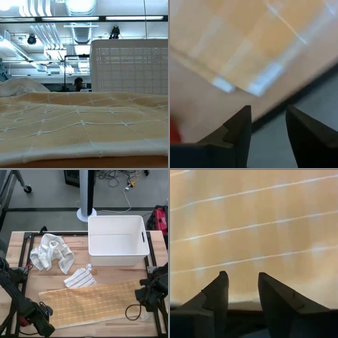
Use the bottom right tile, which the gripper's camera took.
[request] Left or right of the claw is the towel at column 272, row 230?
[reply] right
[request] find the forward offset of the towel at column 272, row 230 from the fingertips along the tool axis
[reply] approximately 71 mm
